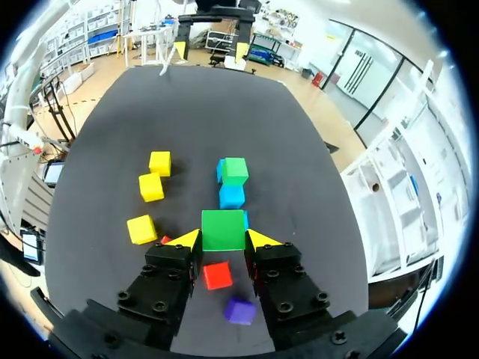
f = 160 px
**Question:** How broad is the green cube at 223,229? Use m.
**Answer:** 0.033 meters.

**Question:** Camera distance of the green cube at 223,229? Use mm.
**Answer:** 109 millimeters.

